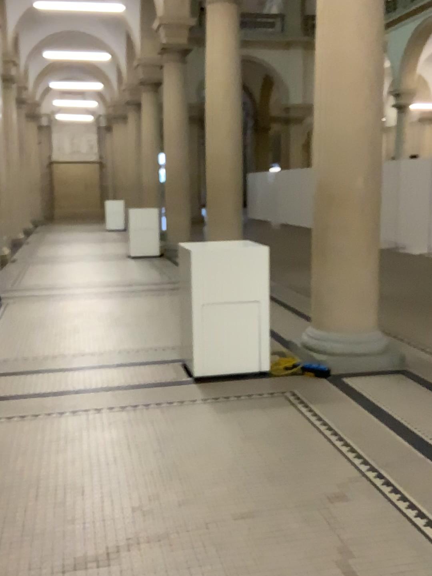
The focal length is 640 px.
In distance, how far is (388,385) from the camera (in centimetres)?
460

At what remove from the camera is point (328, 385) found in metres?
4.66

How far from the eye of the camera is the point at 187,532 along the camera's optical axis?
109 inches

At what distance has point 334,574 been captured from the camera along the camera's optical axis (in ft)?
8.05

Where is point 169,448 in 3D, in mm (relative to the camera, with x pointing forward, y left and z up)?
(3630, 261, -899)

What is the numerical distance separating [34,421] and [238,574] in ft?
6.63

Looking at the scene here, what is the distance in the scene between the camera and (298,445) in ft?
12.0

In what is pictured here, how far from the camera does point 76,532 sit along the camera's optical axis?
2.77 m

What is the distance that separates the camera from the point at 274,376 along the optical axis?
489 cm

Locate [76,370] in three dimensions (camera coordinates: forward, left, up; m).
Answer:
(4.94, 1.07, -0.63)

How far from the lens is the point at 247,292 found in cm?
489

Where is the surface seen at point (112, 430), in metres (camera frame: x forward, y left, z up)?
(3.89, 0.62, -0.86)

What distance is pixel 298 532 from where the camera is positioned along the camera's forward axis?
275cm

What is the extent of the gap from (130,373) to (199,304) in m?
0.76

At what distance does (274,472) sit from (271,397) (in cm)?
113
